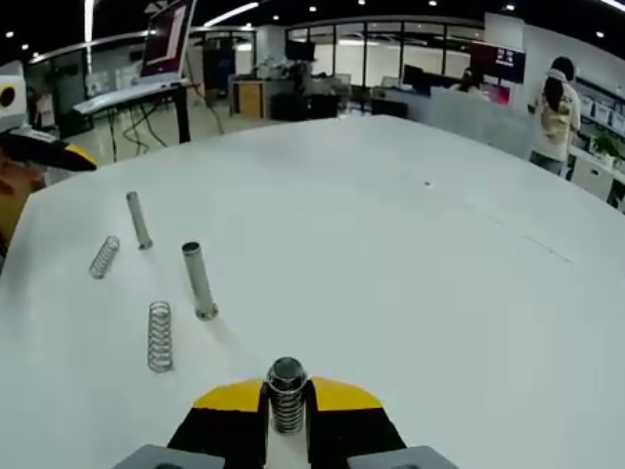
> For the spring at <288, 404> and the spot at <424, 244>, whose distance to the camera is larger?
The spot at <424, 244>.
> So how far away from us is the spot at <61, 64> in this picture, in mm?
~3141mm.
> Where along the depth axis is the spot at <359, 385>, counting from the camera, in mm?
~153mm.
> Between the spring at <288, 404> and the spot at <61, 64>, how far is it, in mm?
~6211mm.
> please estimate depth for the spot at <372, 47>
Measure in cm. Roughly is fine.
~483cm.
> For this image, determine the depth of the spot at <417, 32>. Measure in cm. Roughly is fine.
~433cm.
